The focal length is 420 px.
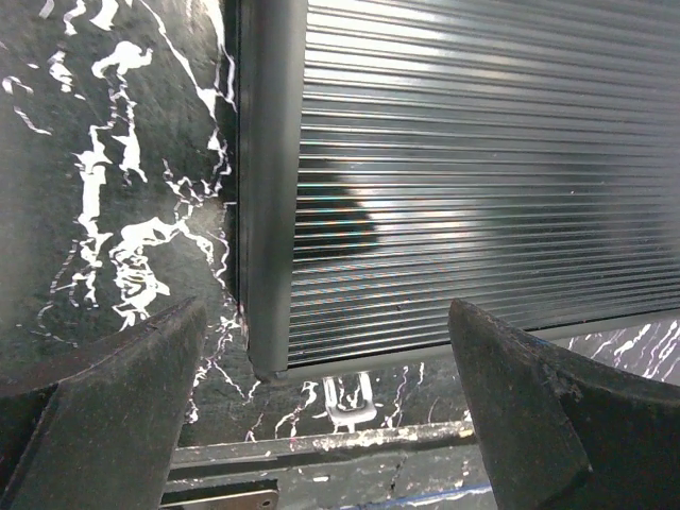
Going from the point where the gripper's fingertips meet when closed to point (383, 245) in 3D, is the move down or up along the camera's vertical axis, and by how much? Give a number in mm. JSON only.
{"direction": "up", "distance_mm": 23}

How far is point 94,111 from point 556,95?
0.621ft

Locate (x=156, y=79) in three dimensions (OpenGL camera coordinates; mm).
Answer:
(-74, 76, -174)

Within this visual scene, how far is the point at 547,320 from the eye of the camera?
22.9cm

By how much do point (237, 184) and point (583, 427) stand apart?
0.170 meters

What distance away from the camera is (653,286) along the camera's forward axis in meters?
0.247

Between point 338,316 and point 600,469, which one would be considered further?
point 338,316

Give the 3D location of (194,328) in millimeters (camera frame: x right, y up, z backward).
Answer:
(-46, -23, -138)

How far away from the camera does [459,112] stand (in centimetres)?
15.5

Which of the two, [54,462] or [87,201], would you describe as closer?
[54,462]

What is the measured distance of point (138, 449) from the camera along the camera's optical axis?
0.321 ft

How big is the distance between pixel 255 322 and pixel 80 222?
0.315 feet

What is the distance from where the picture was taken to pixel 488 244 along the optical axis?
19.0 centimetres

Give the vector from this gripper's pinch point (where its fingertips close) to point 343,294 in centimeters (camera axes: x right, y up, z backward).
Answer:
(0.7, 0.3, -2.5)

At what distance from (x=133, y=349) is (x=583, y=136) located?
7.54 inches

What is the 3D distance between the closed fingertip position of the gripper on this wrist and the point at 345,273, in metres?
0.025

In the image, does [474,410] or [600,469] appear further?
[474,410]

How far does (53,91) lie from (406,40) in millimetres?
139

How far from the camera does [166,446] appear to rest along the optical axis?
0.374 ft

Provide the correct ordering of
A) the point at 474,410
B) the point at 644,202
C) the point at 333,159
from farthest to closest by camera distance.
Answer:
the point at 644,202
the point at 333,159
the point at 474,410

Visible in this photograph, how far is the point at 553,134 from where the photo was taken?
17.4 cm

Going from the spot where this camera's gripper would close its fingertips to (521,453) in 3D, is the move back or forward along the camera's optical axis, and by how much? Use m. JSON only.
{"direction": "back", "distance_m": 0.055}

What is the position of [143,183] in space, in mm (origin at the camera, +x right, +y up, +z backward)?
(-87, 35, -191)

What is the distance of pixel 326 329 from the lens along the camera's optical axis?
18.0 centimetres

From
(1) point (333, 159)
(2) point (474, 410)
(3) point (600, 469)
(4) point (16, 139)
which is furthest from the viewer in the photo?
(4) point (16, 139)

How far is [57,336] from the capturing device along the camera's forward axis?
21.1 cm

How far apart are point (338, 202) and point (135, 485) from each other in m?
0.106
